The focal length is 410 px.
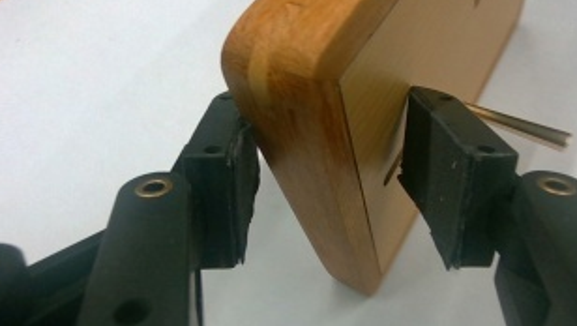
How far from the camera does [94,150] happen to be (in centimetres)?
21.9

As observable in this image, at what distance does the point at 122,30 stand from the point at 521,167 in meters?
0.254

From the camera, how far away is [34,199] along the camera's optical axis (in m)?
0.208

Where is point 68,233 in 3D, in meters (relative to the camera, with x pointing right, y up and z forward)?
(-0.102, -0.032, 0.194)

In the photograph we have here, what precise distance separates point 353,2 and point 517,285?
59mm

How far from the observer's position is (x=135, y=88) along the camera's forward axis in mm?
240

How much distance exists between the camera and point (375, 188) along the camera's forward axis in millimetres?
101

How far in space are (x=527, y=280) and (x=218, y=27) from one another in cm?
23.4

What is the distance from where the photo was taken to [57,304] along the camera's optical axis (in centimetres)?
6.7

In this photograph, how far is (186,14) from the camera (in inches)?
10.72

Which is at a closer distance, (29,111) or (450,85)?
(450,85)

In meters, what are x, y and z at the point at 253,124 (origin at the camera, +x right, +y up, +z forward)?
(-0.008, 0.009, 0.090)

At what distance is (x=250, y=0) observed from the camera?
0.268 m

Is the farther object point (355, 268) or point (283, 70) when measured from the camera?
point (355, 268)

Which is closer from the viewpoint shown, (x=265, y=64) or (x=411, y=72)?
(x=265, y=64)

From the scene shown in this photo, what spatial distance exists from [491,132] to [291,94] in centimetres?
4.2

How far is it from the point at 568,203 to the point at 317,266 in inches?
4.36

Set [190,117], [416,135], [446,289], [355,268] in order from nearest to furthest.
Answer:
[416,135] → [355,268] → [446,289] → [190,117]

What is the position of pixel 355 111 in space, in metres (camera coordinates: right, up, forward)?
(0.013, 0.010, 0.078)

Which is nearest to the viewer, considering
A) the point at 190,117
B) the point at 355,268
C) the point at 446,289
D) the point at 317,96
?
the point at 317,96

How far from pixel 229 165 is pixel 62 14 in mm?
290

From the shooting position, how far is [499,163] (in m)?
0.073

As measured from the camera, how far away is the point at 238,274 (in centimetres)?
17.0
